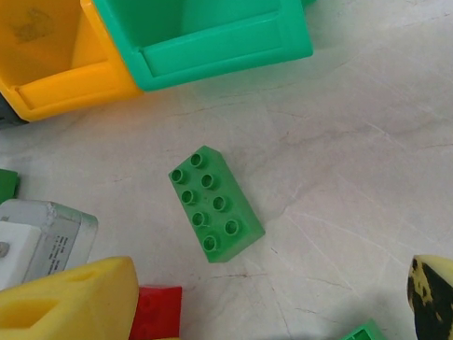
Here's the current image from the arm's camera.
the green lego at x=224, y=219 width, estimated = 3.4 cm
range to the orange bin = 30.8 cm
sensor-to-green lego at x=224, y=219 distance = 20.8 cm
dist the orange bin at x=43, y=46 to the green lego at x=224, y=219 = 22.9 cm
